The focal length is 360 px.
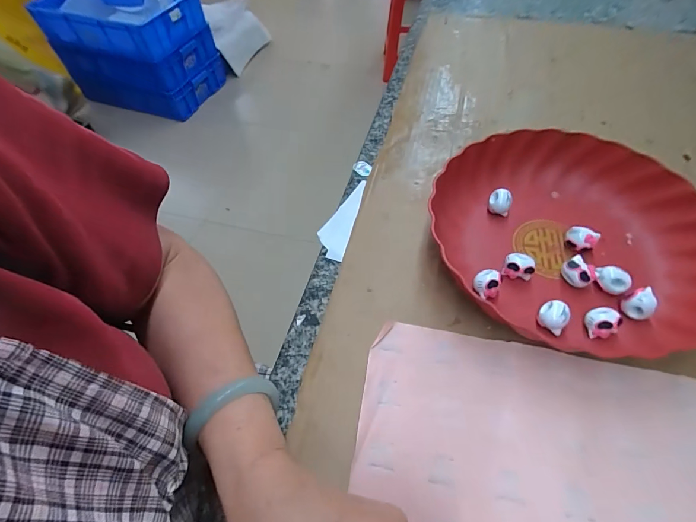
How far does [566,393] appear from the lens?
0.275 m

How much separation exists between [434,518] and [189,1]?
212.9cm

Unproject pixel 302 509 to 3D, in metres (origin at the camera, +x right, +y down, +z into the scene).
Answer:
(-0.023, 0.124, 0.180)

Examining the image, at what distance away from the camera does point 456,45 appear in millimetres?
597

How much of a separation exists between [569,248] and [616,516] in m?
0.214

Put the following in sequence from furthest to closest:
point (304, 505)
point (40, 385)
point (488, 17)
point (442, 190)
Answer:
point (488, 17) → point (442, 190) → point (304, 505) → point (40, 385)

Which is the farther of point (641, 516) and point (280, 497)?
point (641, 516)

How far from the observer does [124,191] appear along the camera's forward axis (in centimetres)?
24.2

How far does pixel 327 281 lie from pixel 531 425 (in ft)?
0.671

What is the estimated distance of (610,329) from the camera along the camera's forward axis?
0.948 ft

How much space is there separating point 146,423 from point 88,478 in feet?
0.096

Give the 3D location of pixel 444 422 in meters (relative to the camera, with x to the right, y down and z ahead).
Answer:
(0.072, 0.120, 0.268)

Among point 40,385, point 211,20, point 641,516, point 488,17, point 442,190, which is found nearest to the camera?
point 40,385

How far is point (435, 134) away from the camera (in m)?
0.466

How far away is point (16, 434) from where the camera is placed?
138 mm

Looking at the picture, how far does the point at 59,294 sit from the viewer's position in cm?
16.2

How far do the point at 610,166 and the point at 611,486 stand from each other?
0.977 feet

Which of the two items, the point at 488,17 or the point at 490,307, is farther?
the point at 488,17

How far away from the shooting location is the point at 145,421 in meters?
0.178

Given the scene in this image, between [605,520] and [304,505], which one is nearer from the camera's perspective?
[304,505]

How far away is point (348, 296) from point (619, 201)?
0.298 meters

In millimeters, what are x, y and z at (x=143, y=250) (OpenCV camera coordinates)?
(-142, -8, 252)

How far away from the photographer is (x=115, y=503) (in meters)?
0.161
